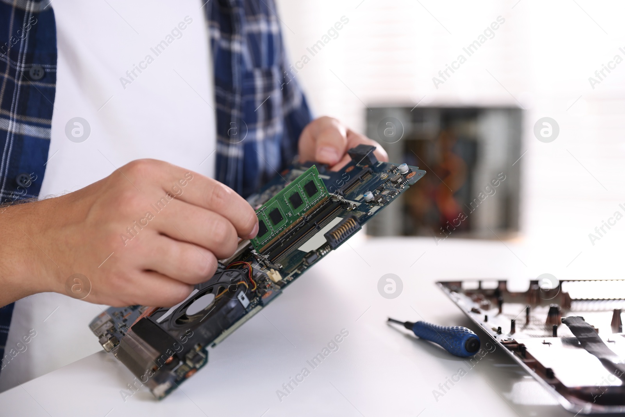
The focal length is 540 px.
1. How far is point (x=113, y=188) from me, looking through this camera in m? Reply in plain English.
Point (x=113, y=188) has a depth from the camera of 0.281 m.
2. How much distance separates the camera from the blue screwdriver seen at (x=445, y=336) in m? Reply in plain English.
Judging by eye, the blue screwdriver seen at (x=445, y=336) is 0.311 m from the camera.
3. How far does the motherboard seen at (x=254, y=265) lie from the point of view of this shot in m? Reply in plain English.
The distance from the camera to the motherboard seen at (x=254, y=265) is 0.328 m.
4. Work out how far point (x=159, y=50) is from the camera's viewpoint. In m, please. Reply in plain English.
From the viewpoint of this photo, point (x=159, y=50) is 0.455 m away.
